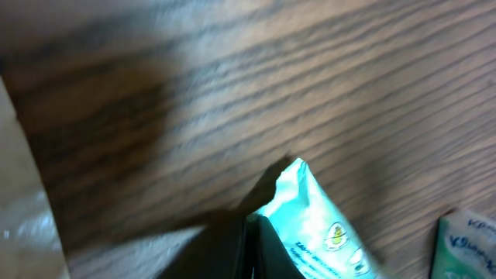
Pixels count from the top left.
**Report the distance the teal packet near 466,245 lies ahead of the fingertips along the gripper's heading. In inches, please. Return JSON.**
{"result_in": 1.7}

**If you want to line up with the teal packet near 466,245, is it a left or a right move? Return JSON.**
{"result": "right"}

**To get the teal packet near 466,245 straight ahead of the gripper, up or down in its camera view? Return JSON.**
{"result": "down"}

